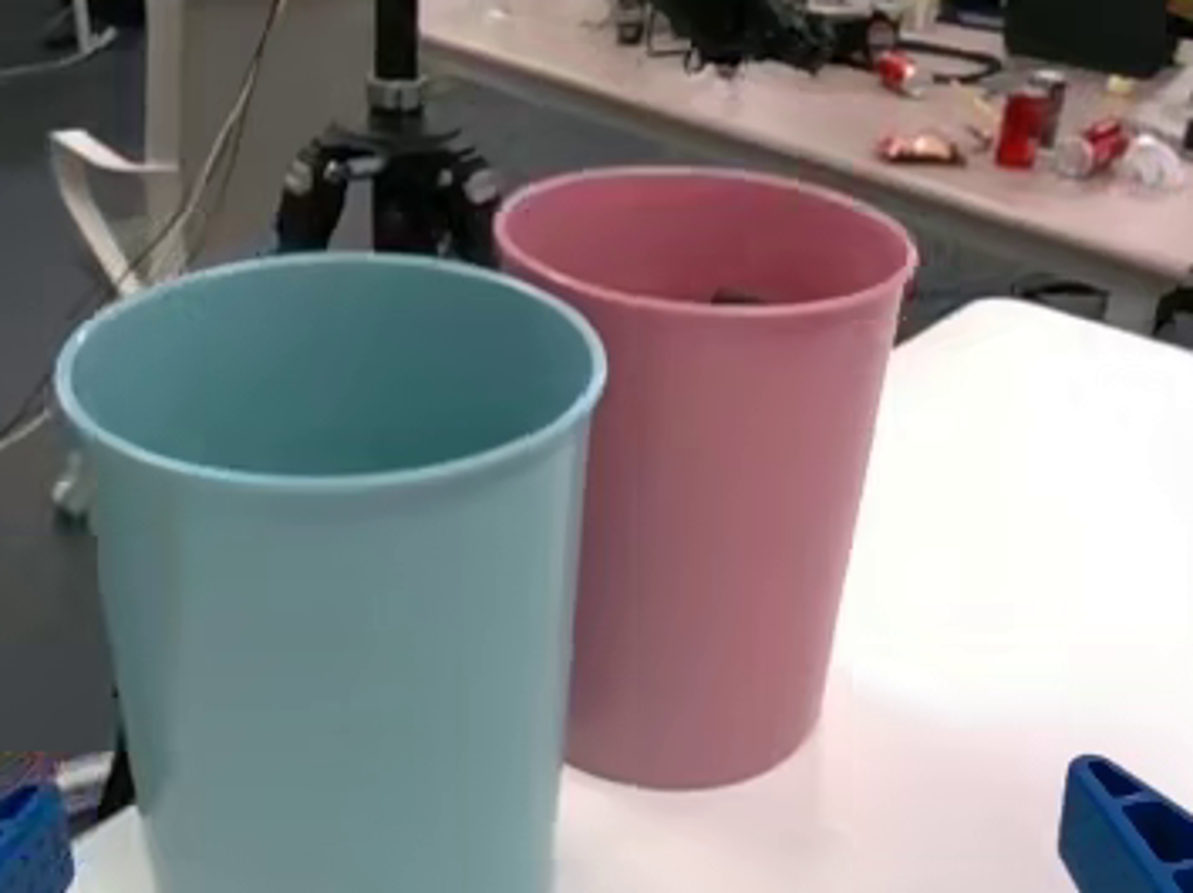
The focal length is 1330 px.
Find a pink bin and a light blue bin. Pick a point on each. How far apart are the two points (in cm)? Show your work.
Pink bin: at (716, 497), depth ≈ 48.6 cm
Light blue bin: at (348, 631), depth ≈ 36.0 cm
Gap across the image ≈ 11.7 cm
Depth gap = 48.6 - 36.0 = 12.6 cm
Distance = sqrt(gap across the image^2 + depth gap^2) = sqrt(11.7^2 + 12.6^2) = 17.2 cm
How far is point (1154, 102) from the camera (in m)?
2.151
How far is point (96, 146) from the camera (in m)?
2.006
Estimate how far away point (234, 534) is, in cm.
34.5
